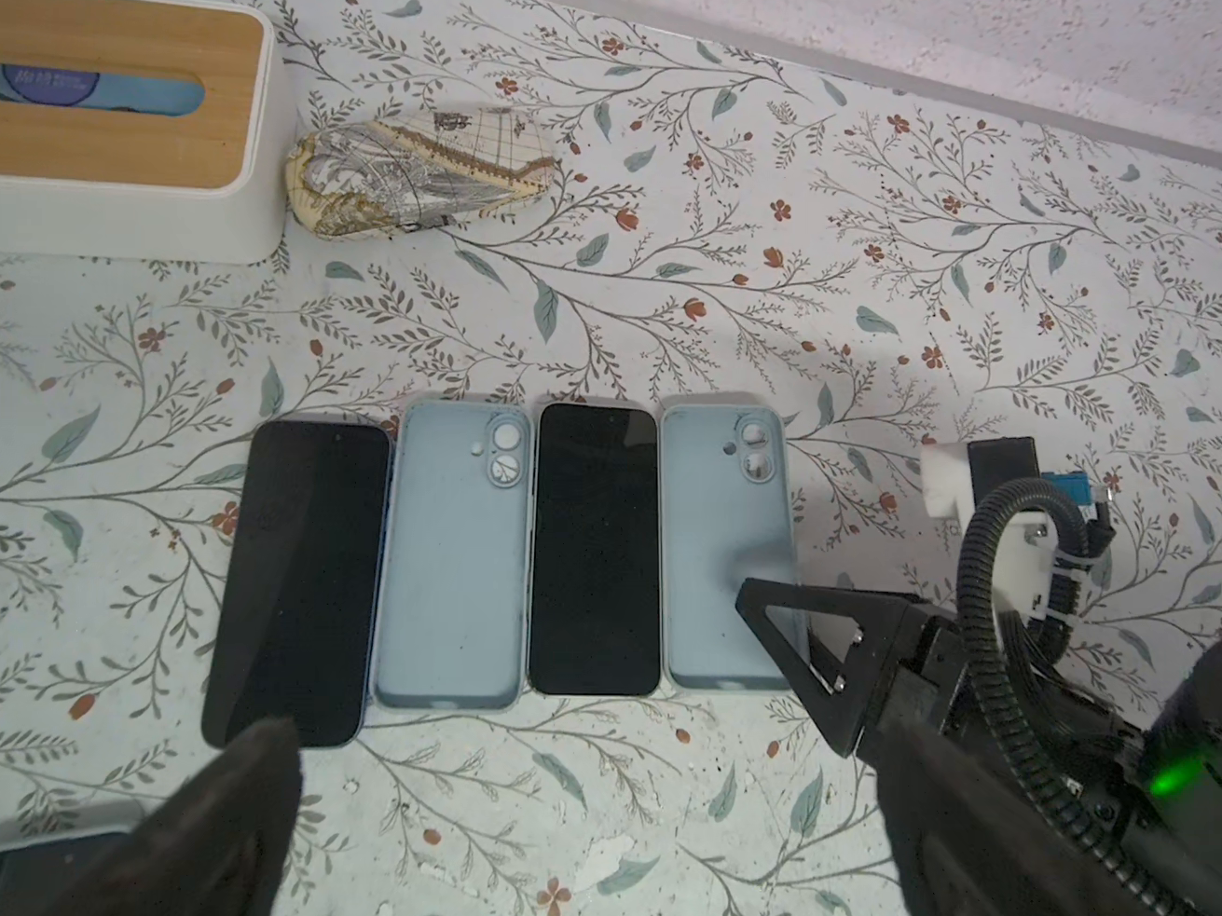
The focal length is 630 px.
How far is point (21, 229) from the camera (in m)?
0.327
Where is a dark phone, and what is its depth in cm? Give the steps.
Pixel: (594, 543)
Endpoints: (531, 549), (659, 551)
Size in pixels = sqrt((659 - 531)^2 + (551 - 549)^2) = 128 px
Physical size ≈ 7.0 cm
Depth = focal length * physical size / size in pixels = 630 * 7.0 / 128 = 34.5 cm
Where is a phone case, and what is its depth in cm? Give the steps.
Pixel: (724, 543)
Endpoints: (660, 544), (795, 542)
Size in pixels = sqrt((795 - 660)^2 + (544 - 542)^2) = 135 px
Physical size ≈ 8.2 cm
Depth = focal length * physical size / size in pixels = 630 * 8.2 / 135 = 38.3 cm
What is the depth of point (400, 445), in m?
0.340
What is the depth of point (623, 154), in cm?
44.5
